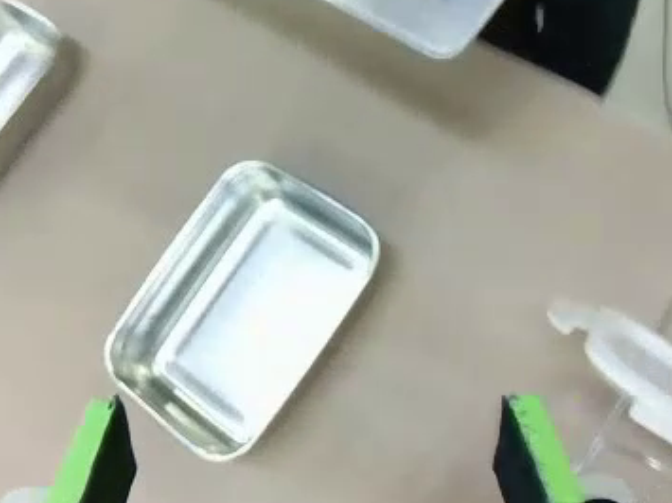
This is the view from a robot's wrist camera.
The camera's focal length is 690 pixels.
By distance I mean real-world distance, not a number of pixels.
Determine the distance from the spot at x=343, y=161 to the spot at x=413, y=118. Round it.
Roughly 6 centimeters.

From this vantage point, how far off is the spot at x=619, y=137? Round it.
Roughly 47 centimeters.

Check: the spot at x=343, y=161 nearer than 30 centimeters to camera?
No.

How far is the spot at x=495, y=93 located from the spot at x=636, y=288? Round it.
Roughly 18 centimeters.

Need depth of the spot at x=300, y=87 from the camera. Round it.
Roughly 53 centimeters.

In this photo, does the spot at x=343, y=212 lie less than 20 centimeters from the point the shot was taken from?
No.

